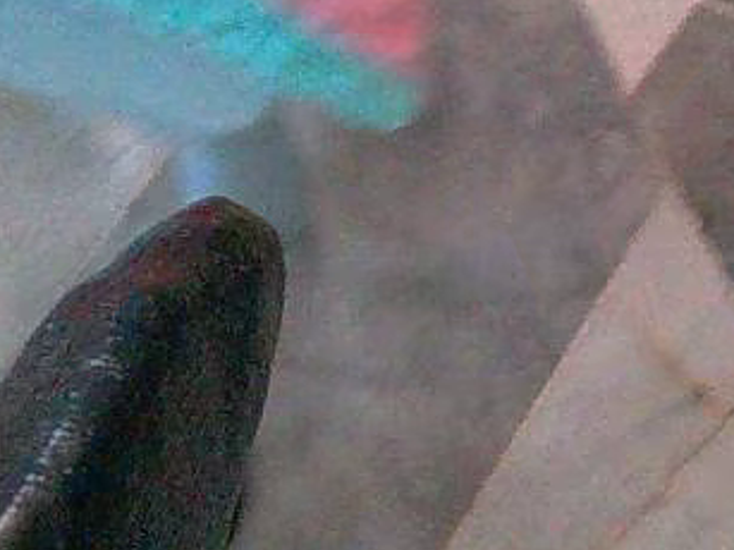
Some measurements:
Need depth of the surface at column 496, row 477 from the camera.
28.4 in.
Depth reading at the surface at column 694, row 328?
29.5 in.
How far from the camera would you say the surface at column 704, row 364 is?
29.4 in.
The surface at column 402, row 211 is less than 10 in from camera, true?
No.
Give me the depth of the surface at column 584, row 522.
28.6 in.
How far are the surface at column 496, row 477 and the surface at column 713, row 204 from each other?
10.8 in.
